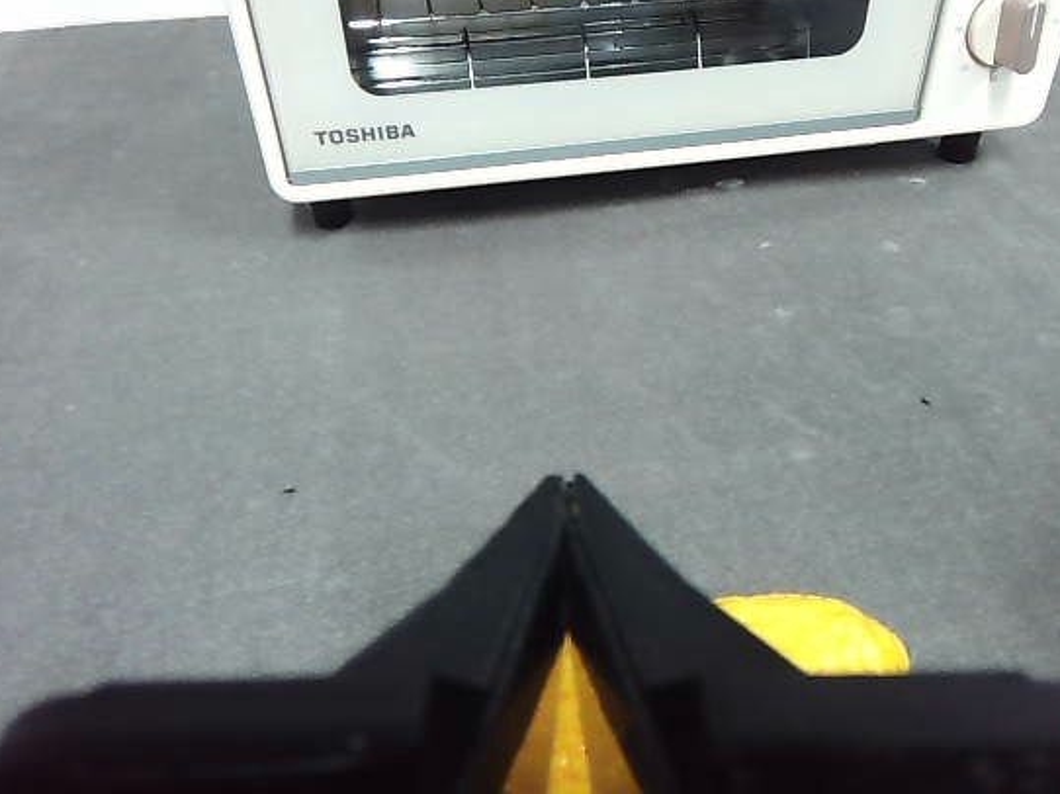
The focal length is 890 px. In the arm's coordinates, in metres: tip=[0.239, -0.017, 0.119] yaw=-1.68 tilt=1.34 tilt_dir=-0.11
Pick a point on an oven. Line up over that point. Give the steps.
Oven: pixel (607, 130)
Going straight down, the gripper lands: below the picture
Gap right in the picture ≈ 0.018 m
Gap up in the picture ≈ 0.295 m
Picture right, in the arm's axes = (cos(yaw), sin(yaw)) = (cos(-1.68), sin(-1.68)) = (-0.109, -0.994)
Picture up, in the arm's axes = (-sin(yaw), cos(yaw)) = (0.994, -0.109)
Move = gap right · picture right + gap up · picture up = 0.018 · (-0.109, -0.994) + 0.295 · (0.994, -0.109) = (0.291, -0.050) m
Goal = tip + move = (0.239, -0.017) + (0.291, -0.050) = (0.530, -0.067) m
Length of the move = √(0.291² + (-0.050)²) = 0.295 m
Lined up before the move (within 0.02 m)? 0.295 ≥ 0.02, so no
